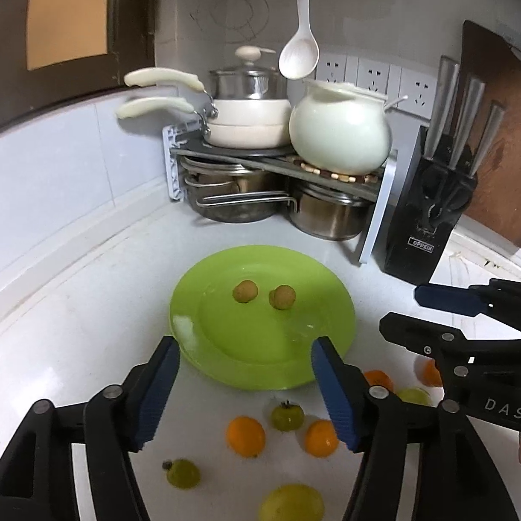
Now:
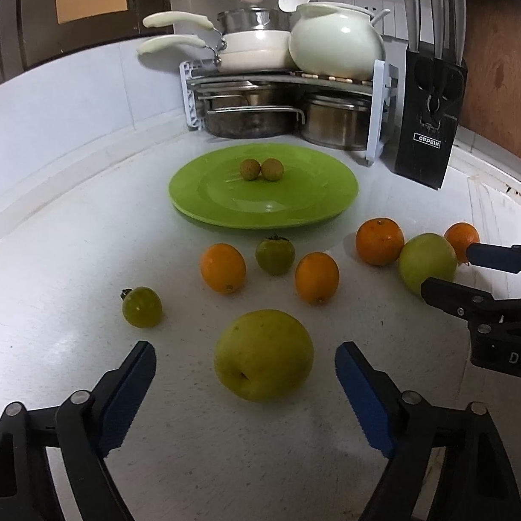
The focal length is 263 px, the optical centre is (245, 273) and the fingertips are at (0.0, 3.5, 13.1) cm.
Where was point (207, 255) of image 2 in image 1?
[230, 427]
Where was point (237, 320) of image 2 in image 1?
[272, 501]
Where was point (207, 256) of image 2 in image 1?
[230, 427]
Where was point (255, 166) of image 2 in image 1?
[252, 290]
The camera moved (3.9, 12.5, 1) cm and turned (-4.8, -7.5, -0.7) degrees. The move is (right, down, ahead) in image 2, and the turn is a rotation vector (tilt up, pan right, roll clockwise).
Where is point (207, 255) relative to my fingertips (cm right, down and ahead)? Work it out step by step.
In image 1: (230, 427)
Lens distortion: too large to triangulate
Depth by eye ≈ 18.4 cm
Right of the camera = (x - centre x) × depth / focal length = (207 - 245) × 18.4 / 263 = -2.7 cm
Down from the camera = (y - centre y) × depth / focal length = (255 - 273) × 18.4 / 263 = -1.3 cm
From the fingertips = (right, down, depth) - fingertips = (-2.7, -1.3, 18.4) - (0.0, 3.5, 13.1) = (-2.7, -4.8, 5.3) cm
Between the fingers? no
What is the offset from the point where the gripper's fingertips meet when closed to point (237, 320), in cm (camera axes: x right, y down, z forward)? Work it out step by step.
In image 1: (272, 501)
Lens distortion: too large to triangulate
Depth by eye ≈ 12.6 cm
Right of the camera = (x - centre x) × depth / focal length = (237 - 245) × 12.6 / 263 = -0.4 cm
Down from the camera = (y - centre y) × depth / focal length = (320 - 273) × 12.6 / 263 = 2.3 cm
From the fingertips = (right, down, depth) - fingertips = (-0.4, 2.3, 12.6) - (0.0, 3.5, 13.1) = (-0.4, -1.2, -0.5) cm
Between the fingers? maybe
